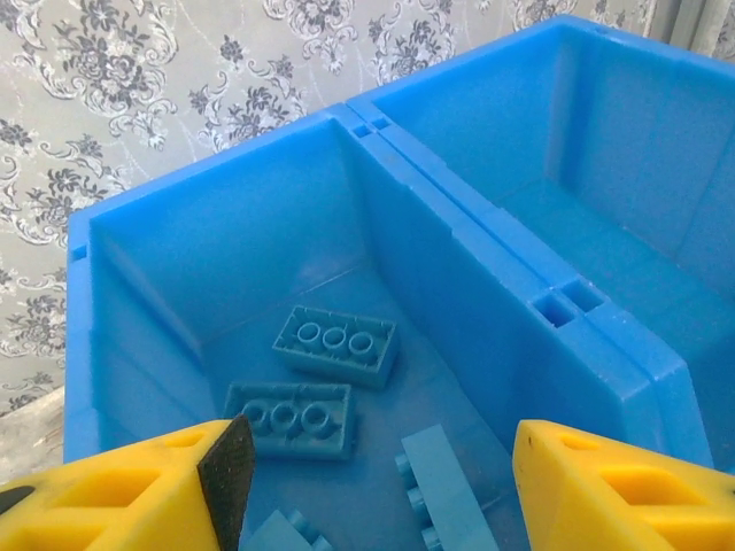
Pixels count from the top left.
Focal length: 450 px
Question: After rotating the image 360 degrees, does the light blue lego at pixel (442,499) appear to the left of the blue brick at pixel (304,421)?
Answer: No

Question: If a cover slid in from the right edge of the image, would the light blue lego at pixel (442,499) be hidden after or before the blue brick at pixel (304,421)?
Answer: Before

